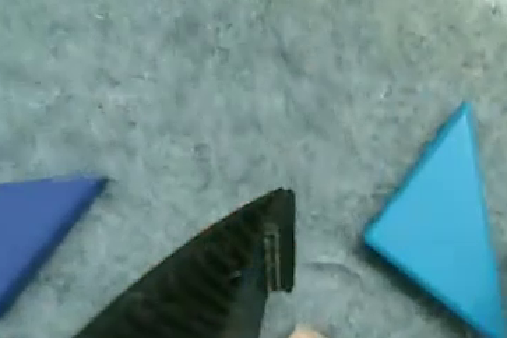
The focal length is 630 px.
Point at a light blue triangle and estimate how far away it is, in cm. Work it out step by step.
Position in the image: (446, 208)
Opposite edges: (364, 243), (490, 223)
Apparent span = √((490 − 364)² + (243 − 223)²) = 128 px
Real span ≈ 2.5 cm
Distance = focal length × real span ÷ apparent span = 630 × 2.5 ÷ 128 = 12.3 cm
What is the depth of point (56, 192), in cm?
12.4
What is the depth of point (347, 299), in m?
0.128
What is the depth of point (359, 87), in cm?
13.6
